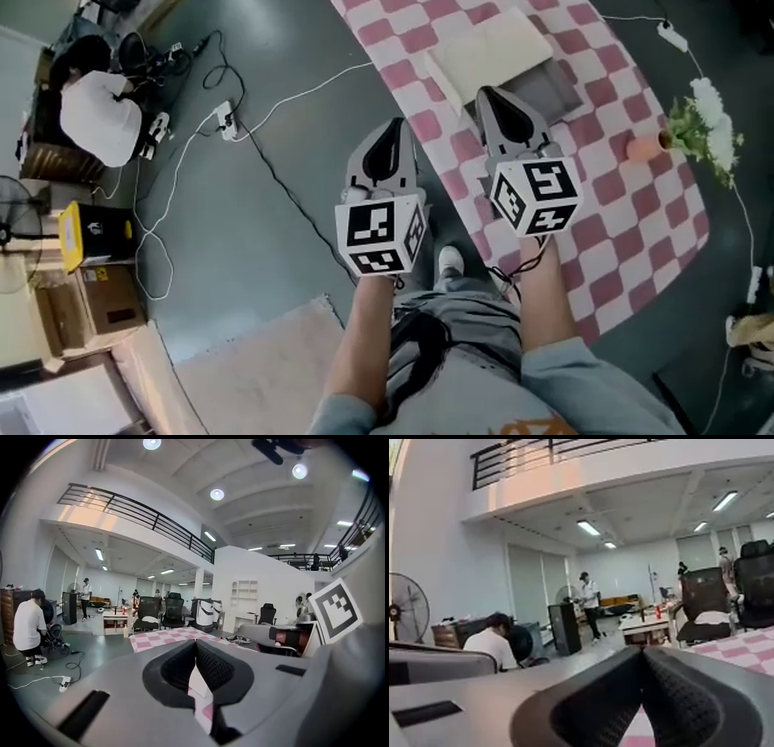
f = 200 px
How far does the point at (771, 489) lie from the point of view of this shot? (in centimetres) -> 280 cm
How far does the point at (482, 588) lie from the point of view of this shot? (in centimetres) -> 366 cm
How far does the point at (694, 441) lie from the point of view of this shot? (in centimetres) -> 191 cm
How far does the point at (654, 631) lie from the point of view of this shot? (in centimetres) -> 265 cm
